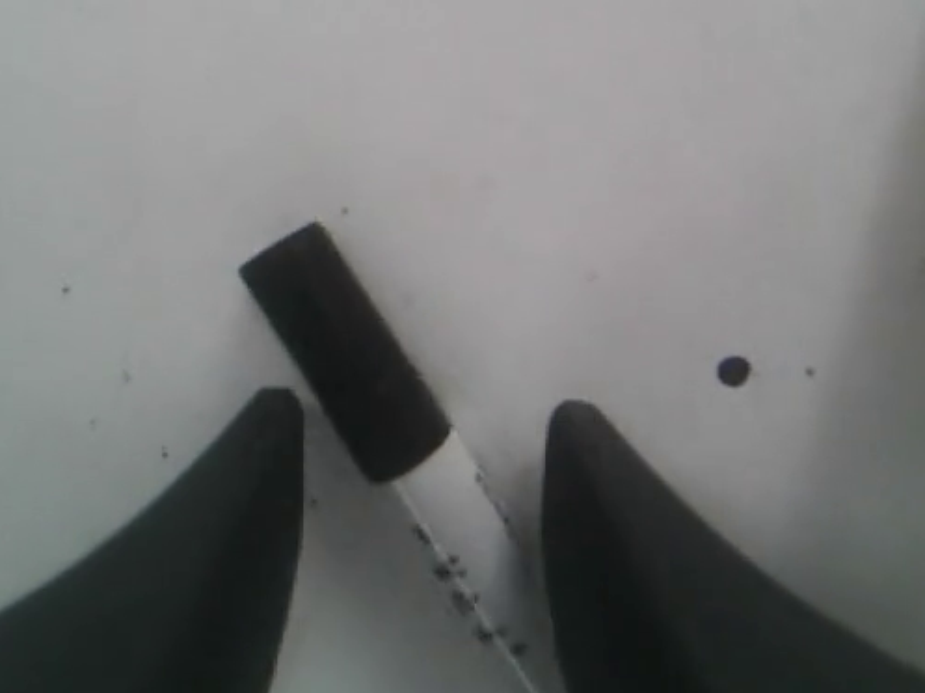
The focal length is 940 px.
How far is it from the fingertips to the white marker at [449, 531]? 0.3 in.
